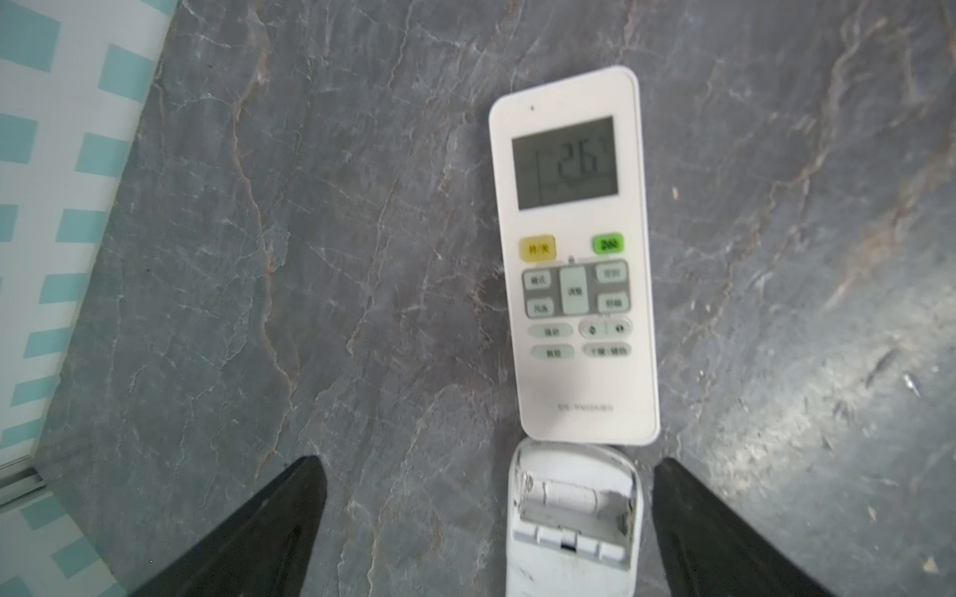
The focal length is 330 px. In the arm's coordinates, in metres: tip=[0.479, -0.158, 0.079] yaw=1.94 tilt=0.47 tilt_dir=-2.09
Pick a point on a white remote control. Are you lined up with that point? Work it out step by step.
White remote control: pixel (565, 127)
Where the gripper would land: (517, 403)
Error right in the picture ≈ 0.017 m
Error up in the picture ≈ 0.103 m
Picture right, in the arm's axes = (cos(yaw), sin(yaw)) = (cos(1.94), sin(1.94)) = (-0.361, 0.933)
Picture up, in the arm's axes = (-sin(yaw), cos(yaw)) = (-0.933, -0.361)
Move = error right × picture right + error up × picture up = 0.017 × (-0.361, 0.933) + 0.103 × (-0.933, -0.361) = (-0.102, -0.021) m
New position = tip + move = (0.479, -0.158) + (-0.102, -0.021) = (0.377, -0.179) m
Length of the move = √((-0.102)² + (-0.021)²) = 0.104 m
Lined up (within 0.02 m)? 0.104 ≥ 0.02, so no
